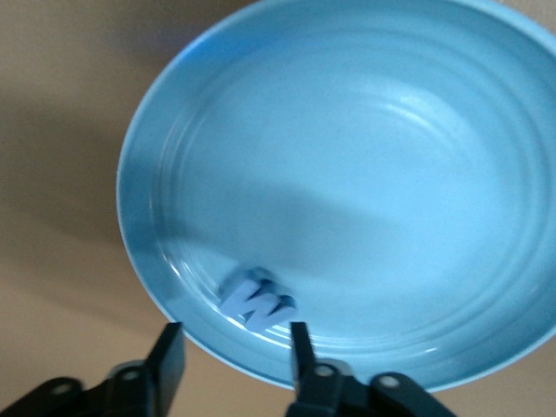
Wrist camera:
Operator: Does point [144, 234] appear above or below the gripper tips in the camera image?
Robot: In the camera image, point [144, 234] is above the gripper tips.
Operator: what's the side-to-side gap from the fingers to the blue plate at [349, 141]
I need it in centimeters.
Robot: I'd say 4.7 cm to the right.
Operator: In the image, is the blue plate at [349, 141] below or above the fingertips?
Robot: The blue plate at [349, 141] appears above the fingertips in the image.
